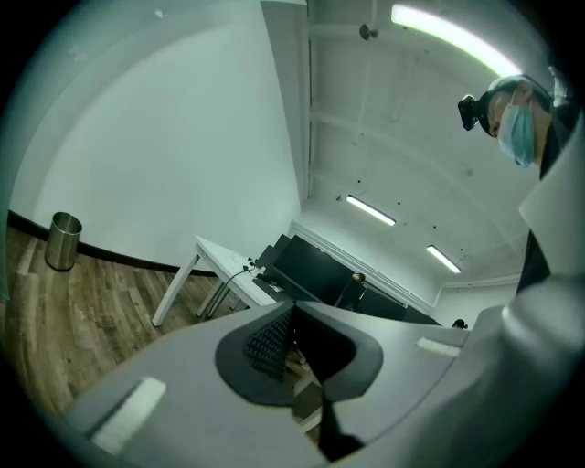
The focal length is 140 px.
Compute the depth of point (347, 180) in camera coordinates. 3.27m.
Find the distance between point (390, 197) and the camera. 2.80m.
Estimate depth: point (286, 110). 1.73m.
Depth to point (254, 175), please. 1.90m.
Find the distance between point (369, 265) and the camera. 3.46m.
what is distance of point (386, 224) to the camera 3.47m.
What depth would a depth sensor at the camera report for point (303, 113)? 2.06m.
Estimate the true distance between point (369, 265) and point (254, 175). 3.56m.
